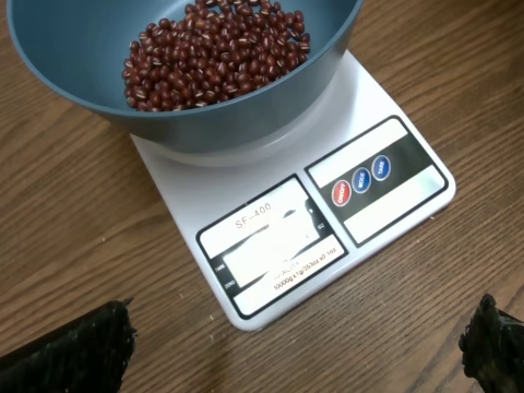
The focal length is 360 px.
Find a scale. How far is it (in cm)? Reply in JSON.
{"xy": [288, 205], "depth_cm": 20.5}
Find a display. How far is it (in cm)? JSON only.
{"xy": [272, 243], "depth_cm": 19.8}
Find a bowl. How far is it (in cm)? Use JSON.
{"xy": [72, 34], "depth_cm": 18.9}
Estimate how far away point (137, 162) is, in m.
0.242
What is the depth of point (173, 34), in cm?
21.9
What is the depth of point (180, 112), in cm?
13.1
